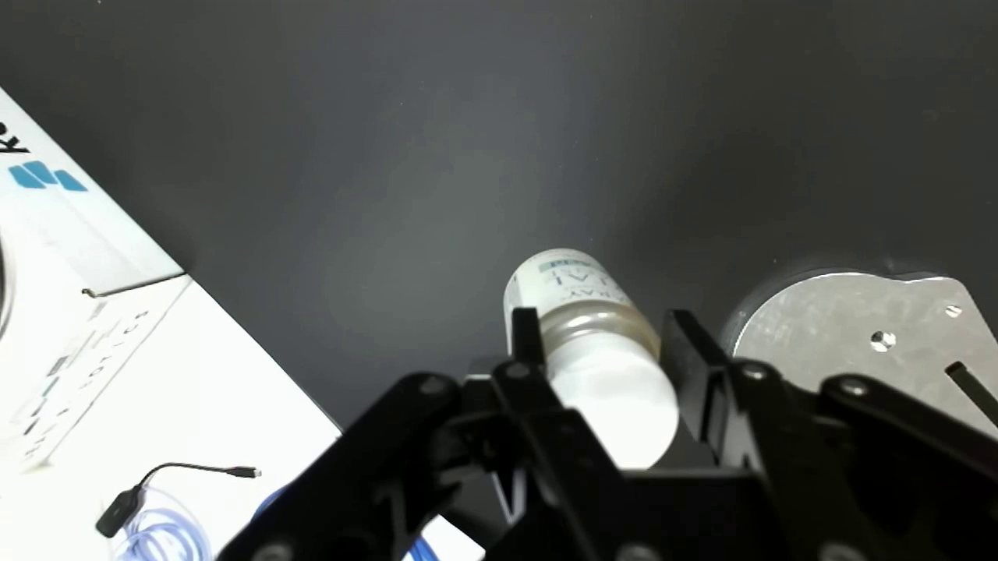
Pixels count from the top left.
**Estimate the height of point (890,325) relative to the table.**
21 millimeters

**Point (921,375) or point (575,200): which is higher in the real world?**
Point (921,375)

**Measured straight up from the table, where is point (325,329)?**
0 millimeters

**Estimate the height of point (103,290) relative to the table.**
77 millimeters

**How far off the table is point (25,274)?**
91 millimeters

